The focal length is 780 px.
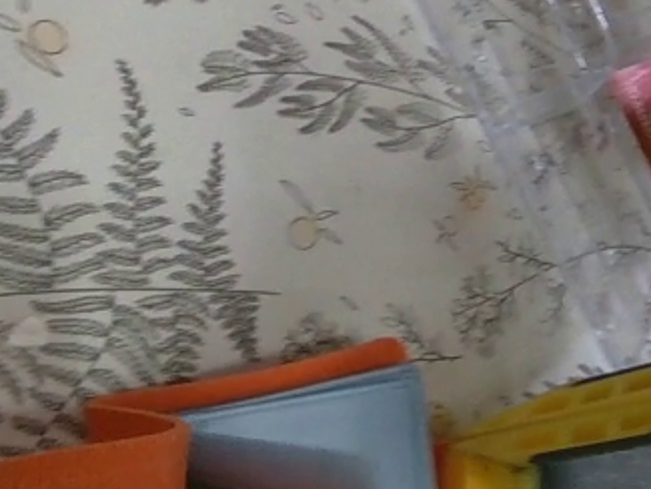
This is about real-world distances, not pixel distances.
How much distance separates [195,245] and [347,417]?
0.160 ft

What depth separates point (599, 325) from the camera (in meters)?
0.264

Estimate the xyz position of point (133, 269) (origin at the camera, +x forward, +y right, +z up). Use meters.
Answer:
(0.162, -0.039, -0.005)

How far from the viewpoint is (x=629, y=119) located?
24.2 cm

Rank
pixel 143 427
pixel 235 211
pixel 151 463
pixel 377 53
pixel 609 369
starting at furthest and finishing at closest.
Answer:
pixel 609 369
pixel 377 53
pixel 235 211
pixel 143 427
pixel 151 463

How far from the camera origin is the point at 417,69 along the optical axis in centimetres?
22.1

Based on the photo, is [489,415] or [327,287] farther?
[489,415]

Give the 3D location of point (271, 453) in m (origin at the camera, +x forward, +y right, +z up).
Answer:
(0.160, -0.011, -0.041)

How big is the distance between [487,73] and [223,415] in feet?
0.461

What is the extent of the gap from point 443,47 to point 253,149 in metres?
0.079

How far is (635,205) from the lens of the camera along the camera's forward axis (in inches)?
11.31

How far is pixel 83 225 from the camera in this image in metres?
0.156

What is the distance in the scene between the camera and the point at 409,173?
0.705ft

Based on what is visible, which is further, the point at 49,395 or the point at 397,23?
the point at 397,23

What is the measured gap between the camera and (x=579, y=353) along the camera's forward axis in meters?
0.255

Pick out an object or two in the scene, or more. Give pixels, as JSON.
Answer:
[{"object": "clear tray", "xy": [515, 9]}]

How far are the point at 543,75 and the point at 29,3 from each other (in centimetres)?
17.2

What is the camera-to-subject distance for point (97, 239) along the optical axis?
6.21 inches
